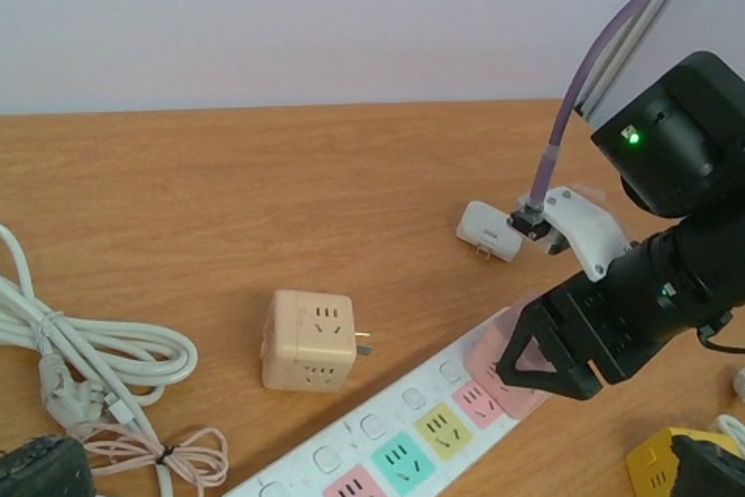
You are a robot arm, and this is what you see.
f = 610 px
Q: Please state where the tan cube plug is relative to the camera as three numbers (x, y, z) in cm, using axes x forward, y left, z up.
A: (41.1, 4.2, -6.0)
